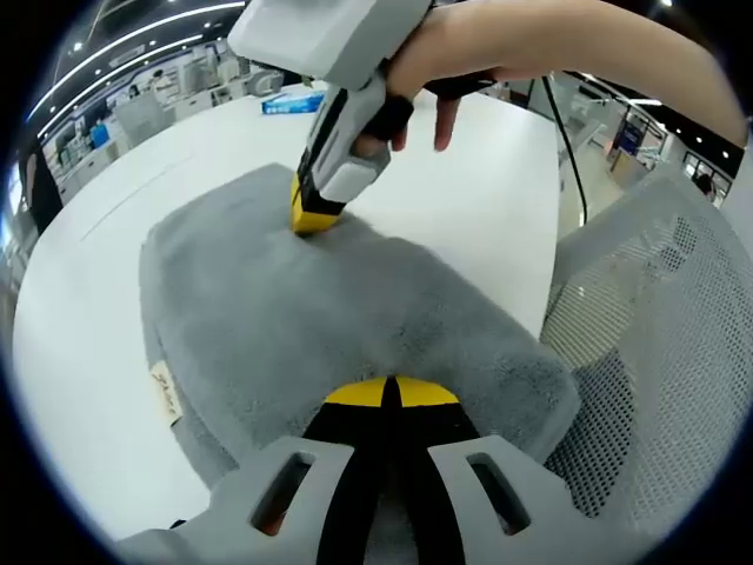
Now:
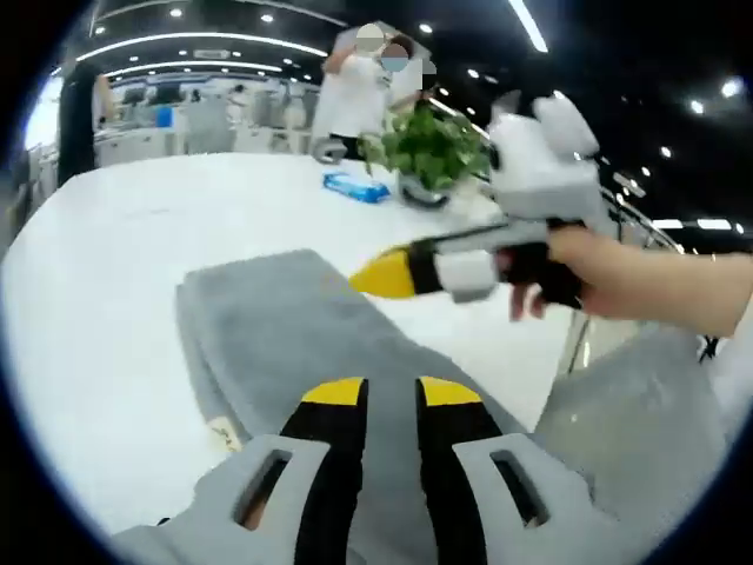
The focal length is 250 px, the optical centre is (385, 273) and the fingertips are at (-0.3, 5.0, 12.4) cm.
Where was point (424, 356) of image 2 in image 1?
[394, 245]
